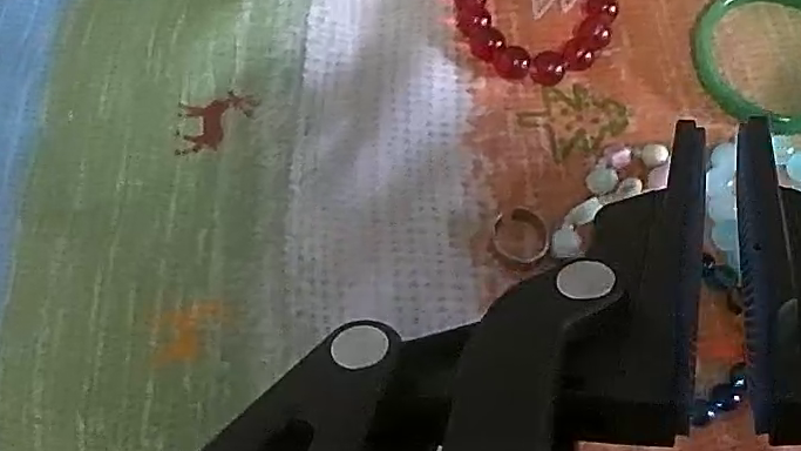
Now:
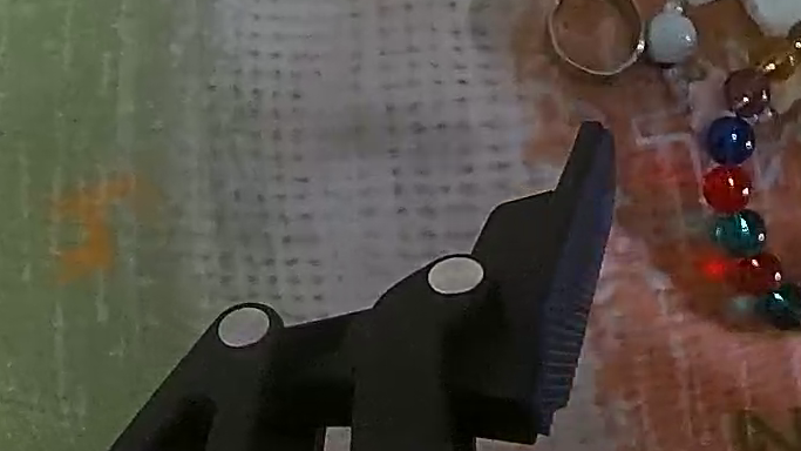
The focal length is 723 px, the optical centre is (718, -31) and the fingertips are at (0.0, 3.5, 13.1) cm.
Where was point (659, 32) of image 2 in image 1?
[558, 240]
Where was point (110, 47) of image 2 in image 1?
[206, 226]
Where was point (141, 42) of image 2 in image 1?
[230, 225]
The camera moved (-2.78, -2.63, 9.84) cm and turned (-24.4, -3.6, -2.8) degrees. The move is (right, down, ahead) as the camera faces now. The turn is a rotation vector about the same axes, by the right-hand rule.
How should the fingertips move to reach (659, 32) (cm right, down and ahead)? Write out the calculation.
Same point in image 1: (558, 240)
Lens distortion: too large to triangulate
Depth by eye ≈ 14.4 cm
Right of the camera = (x − centre x) × depth ÷ focal length = (659 − 718) × 14.4 ÷ 723 = -1.2 cm
Down from the camera = (y − centre y) × depth ÷ focal length = (32 − (-31)) × 14.4 ÷ 723 = 1.3 cm
From the fingertips = (right, down, depth) − fingertips = (-1.2, 1.3, 14.4) − (0.0, 3.5, 13.1) = (-1.2, -2.2, 1.3) cm
Between the fingers? no
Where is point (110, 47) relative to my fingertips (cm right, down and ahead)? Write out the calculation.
Same point in image 1: (206, 226)
Lens distortion: significant, but it mostly cancels in the depth
With the camera's turn undone = (206, 226) rotated by (24.4, 3.6, 2.8) degrees = (290, -118)
Shift in x = 290 − 110 = 180 px
Pixels from centre = 290 − 718 = -428 px
Depth = (focal length × move right − pixels from centre × move ahead) ÷ shift = (723 × (-2.78) − (-428) × 9.84) ÷ 180 = (-2009.94 − (-4211.52)) ÷ 180 = 2201.58 ÷ 180 = 12.2 cm
Right of the camera ≈ -14.1 cm
Down from the camera ≈ 1.8 cm
From the fingertips = (right, down, depth) − fingertips = (-14.1, 1.8, 12.2) − (0.0, 3.5, 13.1) = (-14.1, -1.7, -0.9) cm
Between the fingers? no
